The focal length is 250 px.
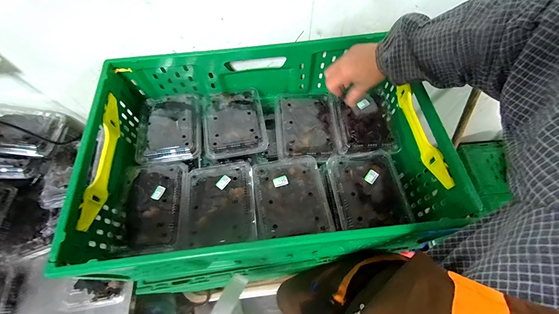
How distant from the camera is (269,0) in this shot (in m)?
0.454

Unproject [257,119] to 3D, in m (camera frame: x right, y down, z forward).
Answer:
(-0.049, -0.082, 0.548)

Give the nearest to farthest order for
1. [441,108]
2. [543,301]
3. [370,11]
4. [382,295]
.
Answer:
[543,301], [382,295], [370,11], [441,108]

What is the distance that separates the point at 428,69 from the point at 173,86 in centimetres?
52.2

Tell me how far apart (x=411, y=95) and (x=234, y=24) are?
368 mm

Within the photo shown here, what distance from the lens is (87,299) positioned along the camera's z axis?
1.813ft

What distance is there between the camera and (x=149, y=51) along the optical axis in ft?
1.718

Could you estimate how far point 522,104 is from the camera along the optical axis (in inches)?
10.80

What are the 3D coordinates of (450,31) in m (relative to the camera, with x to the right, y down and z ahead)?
(0.238, -0.174, 0.347)

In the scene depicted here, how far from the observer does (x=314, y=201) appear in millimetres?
496

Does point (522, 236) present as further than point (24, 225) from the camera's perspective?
No

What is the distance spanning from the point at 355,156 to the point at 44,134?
776 millimetres

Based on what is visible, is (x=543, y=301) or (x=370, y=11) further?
(x=370, y=11)

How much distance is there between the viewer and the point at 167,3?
44.1cm

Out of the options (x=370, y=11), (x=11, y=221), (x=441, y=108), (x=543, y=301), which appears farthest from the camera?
(x=441, y=108)

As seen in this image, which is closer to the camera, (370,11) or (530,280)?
(530,280)

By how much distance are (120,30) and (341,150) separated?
1.623 feet

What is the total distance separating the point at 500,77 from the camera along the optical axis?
1.046 ft

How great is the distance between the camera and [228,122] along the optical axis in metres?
0.556

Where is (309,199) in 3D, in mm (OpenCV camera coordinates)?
(60, 85, 497)

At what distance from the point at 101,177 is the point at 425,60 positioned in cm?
57.4

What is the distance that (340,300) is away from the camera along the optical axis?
41.3 centimetres

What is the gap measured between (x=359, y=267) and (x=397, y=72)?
0.336 m
